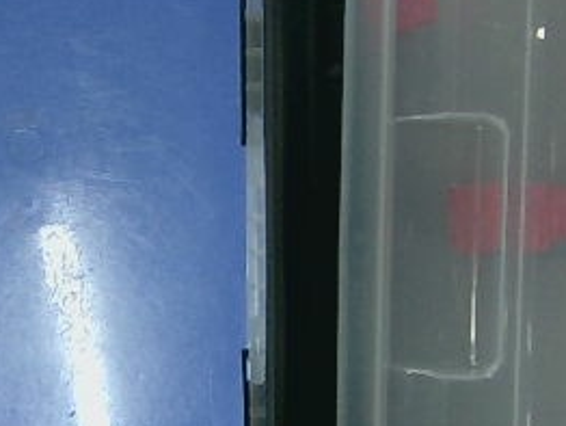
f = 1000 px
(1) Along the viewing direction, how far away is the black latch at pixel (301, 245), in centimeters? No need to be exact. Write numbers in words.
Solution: thirty-two centimetres
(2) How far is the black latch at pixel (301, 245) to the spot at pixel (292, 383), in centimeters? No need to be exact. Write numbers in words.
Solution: four centimetres
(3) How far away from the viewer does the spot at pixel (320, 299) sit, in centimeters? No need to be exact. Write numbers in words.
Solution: thirty-two centimetres
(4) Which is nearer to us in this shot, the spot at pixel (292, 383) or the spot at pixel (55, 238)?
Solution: the spot at pixel (292, 383)
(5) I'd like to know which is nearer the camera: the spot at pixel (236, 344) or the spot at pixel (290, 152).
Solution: the spot at pixel (290, 152)
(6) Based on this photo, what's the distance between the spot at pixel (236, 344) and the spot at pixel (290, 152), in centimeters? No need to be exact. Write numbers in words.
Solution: twenty centimetres
